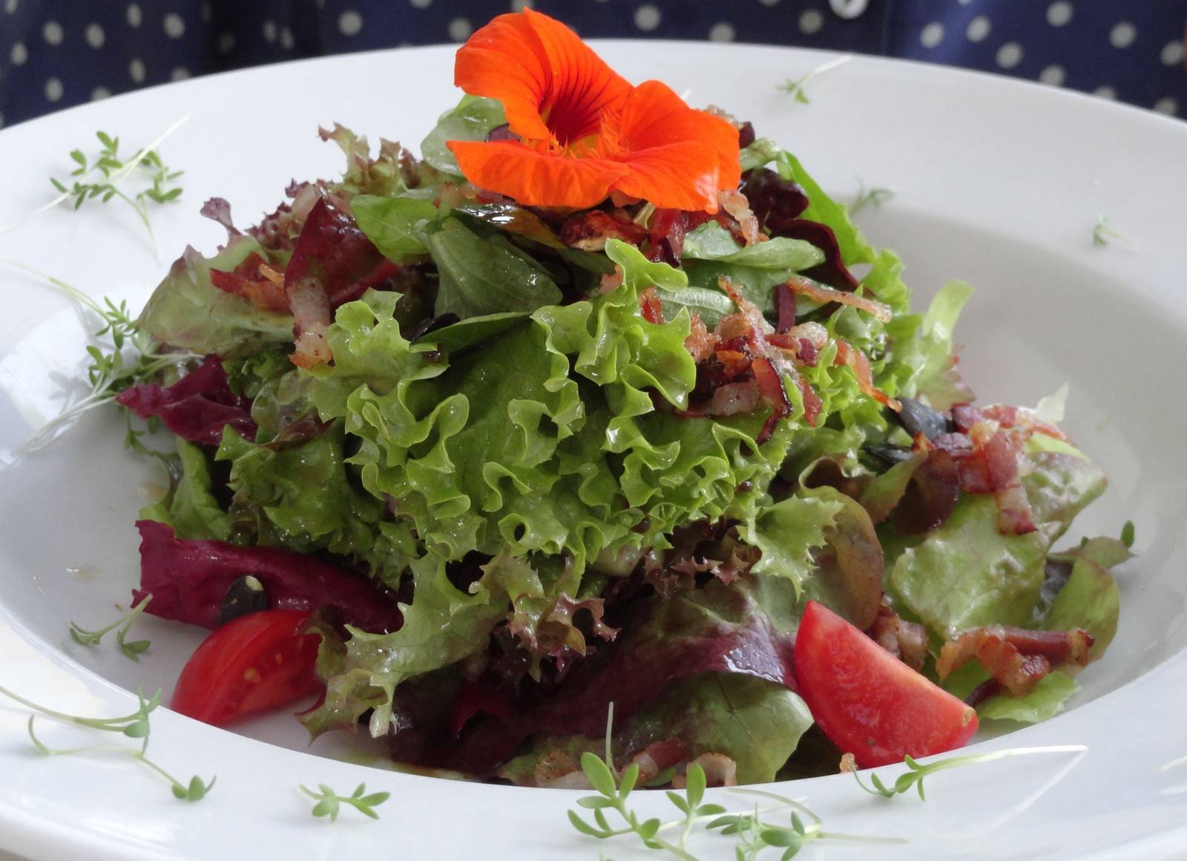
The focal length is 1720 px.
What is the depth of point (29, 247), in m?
0.382
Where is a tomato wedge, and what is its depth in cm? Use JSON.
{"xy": [872, 694], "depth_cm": 30.4}
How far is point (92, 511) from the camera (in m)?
0.357
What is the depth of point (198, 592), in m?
0.334
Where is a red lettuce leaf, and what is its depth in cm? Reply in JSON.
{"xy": [615, 675], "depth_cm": 32.0}
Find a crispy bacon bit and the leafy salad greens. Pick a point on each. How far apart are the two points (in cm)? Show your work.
Crispy bacon bit: pixel (1015, 653), depth ≈ 32.6 cm
Leafy salad greens: pixel (601, 473), depth ≈ 30.2 cm
Gap in the image plane ≈ 8.6 cm
Depth gap = 32.6 − 30.2 = 2.4 cm
Total distance = √(gap in the image plane² + depth gap²) = √(8.6² + 2.4²) = 8.9 cm
